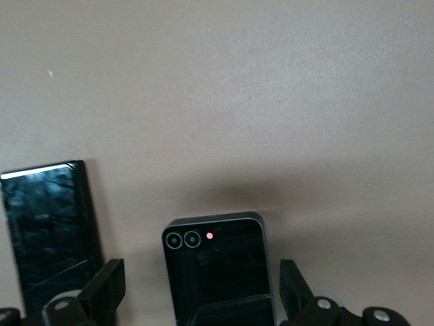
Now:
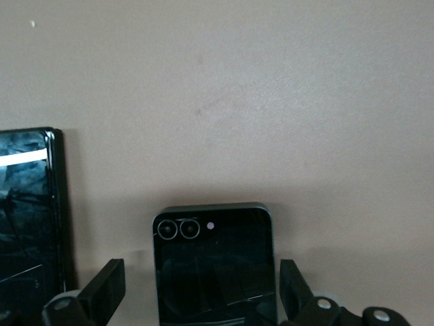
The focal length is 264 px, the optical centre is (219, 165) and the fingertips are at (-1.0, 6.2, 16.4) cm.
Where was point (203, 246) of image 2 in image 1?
[204, 253]
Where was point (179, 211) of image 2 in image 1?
[182, 225]
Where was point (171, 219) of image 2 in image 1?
[176, 232]
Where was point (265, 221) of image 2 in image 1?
[256, 230]
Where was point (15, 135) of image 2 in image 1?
[48, 170]
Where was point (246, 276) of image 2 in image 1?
[243, 280]
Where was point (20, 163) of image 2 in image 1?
[54, 191]
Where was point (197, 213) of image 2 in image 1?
[197, 226]
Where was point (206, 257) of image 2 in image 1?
[208, 261]
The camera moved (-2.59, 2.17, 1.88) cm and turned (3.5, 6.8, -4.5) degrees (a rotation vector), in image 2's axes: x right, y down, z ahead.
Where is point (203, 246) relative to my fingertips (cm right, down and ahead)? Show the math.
Same point in image 1: (204, 253)
Lens distortion: small
Without the rotation = (204, 253) rotated by (-3.5, -6.8, 4.5) degrees = (164, 270)
Shift in x = 164 - 203 = -39 px
Pixels from centre = 164 - 219 = -55 px
Depth = (focal length · move right - pixels from centre · move ahead) / shift = (264 · (-2.59) - (-55) · 1.88) / (-39) = (-683.76 - (-103.4)) / (-39) = -580.36 / (-39) = 14.9 cm
Right of the camera = (x - centre x) · depth / focal length = (203 - 219) · 14.9 / 264 = -0.9 cm
Down from the camera = (y - centre y) · depth / focal length = (246 - 165) · 14.9 / 264 = 4.6 cm
Offset = (right, down, depth) - fingertips = (-0.9, 4.6, 14.9) - (-1.0, 6.2, 16.4) = (0.1, -1.6, -1.5) cm
Between the fingers? maybe
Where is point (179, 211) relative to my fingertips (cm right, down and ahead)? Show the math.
Same point in image 1: (182, 225)
Lens distortion: small
Without the rotation = (182, 225) rotated by (-3.5, -6.8, 4.5) degrees = (143, 239)
Shift in x = 143 - 179 = -36 px
Pixels from centre = 143 - 219 = -76 px
Depth = (focal length · move right - pixels from centre · move ahead) / shift = (264 · (-2.59) - (-76) · 1.88) / (-36) = (-683.76 - (-142.88)) / (-36) = -540.88 / (-36) = 15.0 cm
Right of the camera = (x - centre x) · depth / focal length = (179 - 219) · 15.0 / 264 = -2.3 cm
Down from the camera = (y - centre y) · depth / focal length = (211 - 165) · 15.0 / 264 = 2.6 cm
Offset = (right, down, depth) - fingertips = (-2.3, 2.6, 15.0) - (-1.0, 6.2, 16.4) = (-1.3, -3.6, -1.4) cm
Between the fingers? no
